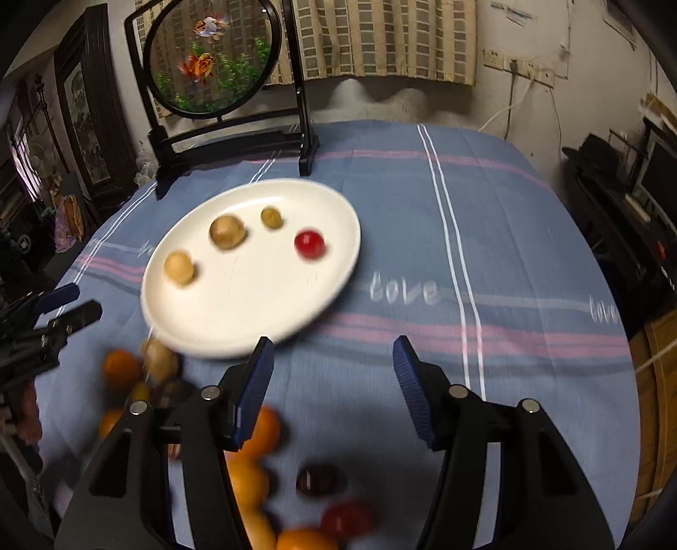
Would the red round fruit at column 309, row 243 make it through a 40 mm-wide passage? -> Yes.
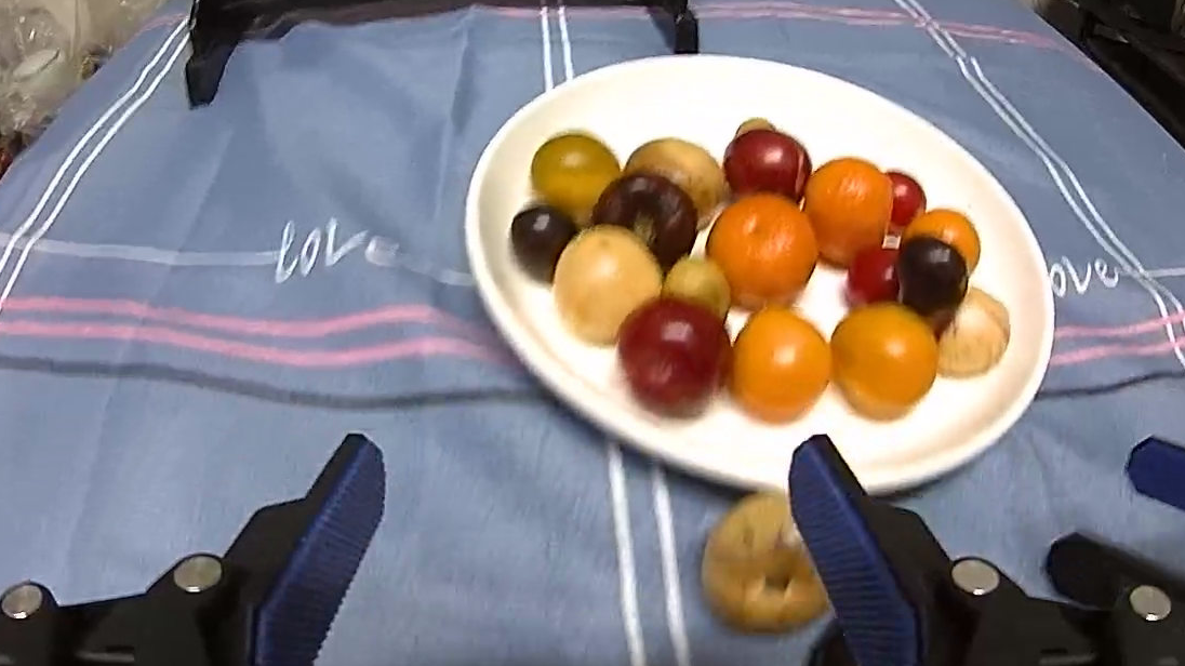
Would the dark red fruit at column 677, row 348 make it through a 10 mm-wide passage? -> No.
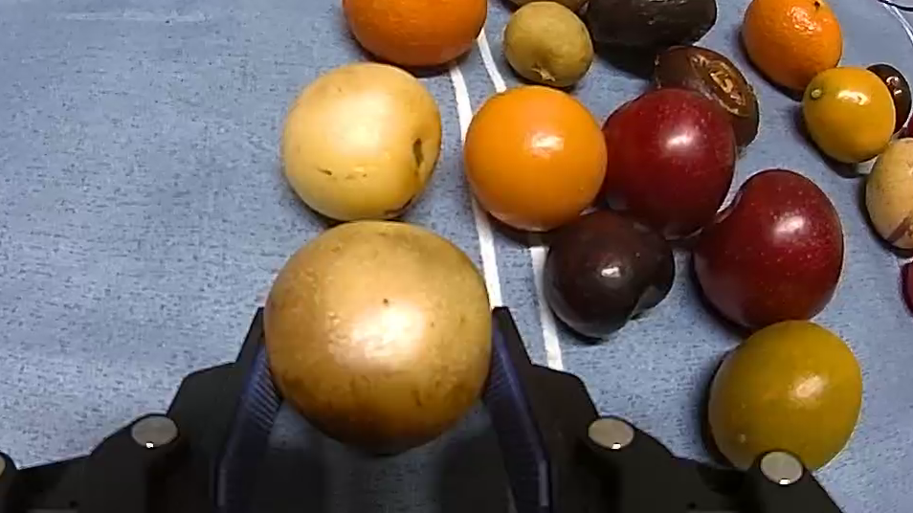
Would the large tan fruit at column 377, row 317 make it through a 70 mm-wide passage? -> Yes.
